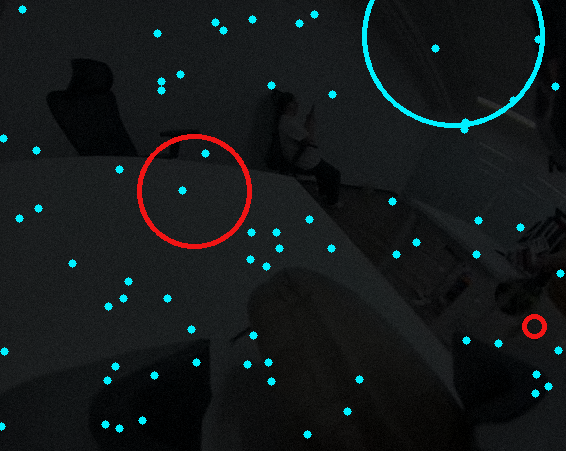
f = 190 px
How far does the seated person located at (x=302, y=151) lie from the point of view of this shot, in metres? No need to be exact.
Around 1.8 m.

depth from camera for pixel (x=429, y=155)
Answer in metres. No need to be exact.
Estimated at 3.6 m.

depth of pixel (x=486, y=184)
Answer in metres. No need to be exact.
Depth: 2.7 m.

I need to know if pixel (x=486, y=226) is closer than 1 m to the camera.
Nope.

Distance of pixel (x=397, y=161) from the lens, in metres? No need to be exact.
Roughly 3.6 m from the viewpoint.

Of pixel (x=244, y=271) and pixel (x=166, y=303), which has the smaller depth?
Pixel (x=166, y=303) is closer.

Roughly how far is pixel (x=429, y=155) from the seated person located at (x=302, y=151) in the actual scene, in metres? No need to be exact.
3.8 m

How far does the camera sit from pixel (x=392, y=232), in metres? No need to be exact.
I'd say 2.3 m.

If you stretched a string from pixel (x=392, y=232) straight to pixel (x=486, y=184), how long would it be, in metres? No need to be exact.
About 3.0 m, straight-line.

